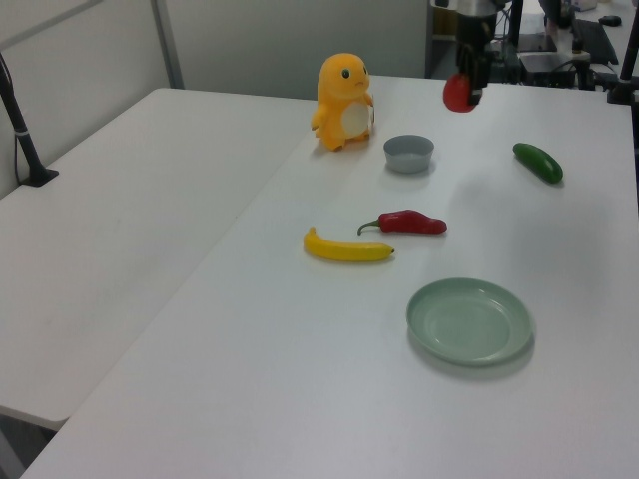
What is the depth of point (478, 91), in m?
1.204
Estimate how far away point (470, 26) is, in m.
1.139
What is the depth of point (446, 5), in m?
1.151
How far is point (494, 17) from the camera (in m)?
1.151
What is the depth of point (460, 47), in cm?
124.7
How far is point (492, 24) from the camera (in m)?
1.142
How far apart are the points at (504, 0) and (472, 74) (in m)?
0.210
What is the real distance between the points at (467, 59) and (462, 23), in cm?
7.2
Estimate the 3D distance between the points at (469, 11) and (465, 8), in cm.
0.9
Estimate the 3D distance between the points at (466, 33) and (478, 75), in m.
0.081
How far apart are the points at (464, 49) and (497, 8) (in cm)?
10.8
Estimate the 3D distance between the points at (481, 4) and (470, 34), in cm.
5.9
